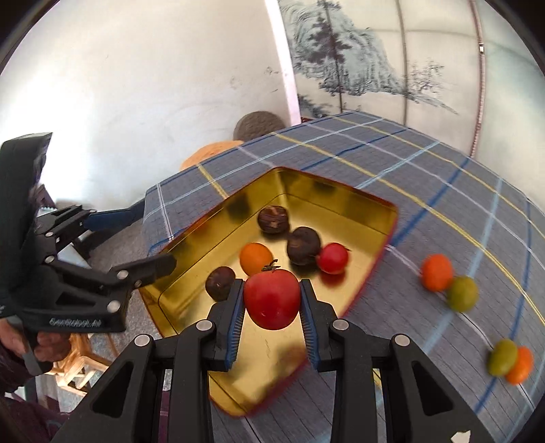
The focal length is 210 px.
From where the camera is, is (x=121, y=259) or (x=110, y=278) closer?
(x=110, y=278)

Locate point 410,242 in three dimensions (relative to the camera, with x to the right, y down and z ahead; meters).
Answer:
(0.168, 0.013, 0.211)

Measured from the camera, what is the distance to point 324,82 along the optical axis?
46.61 inches

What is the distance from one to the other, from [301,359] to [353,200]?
177mm

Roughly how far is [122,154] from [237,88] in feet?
3.36

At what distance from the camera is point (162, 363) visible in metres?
0.06

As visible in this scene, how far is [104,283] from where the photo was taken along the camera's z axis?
0.316 feet

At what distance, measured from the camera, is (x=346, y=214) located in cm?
25.1

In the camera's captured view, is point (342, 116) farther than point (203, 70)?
No

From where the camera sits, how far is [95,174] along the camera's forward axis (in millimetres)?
1145

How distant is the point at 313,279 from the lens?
0.21 meters

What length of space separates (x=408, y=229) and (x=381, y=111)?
3.709 feet

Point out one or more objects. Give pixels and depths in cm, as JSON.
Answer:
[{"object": "large red tomato", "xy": [272, 298], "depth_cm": 9.8}]

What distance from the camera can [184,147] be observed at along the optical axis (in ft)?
4.71

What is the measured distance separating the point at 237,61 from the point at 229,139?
2.213ft

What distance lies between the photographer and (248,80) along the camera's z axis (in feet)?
4.42

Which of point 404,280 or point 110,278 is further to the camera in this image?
point 404,280

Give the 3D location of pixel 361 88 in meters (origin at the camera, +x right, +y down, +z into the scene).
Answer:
(0.554, -0.875, 0.978)
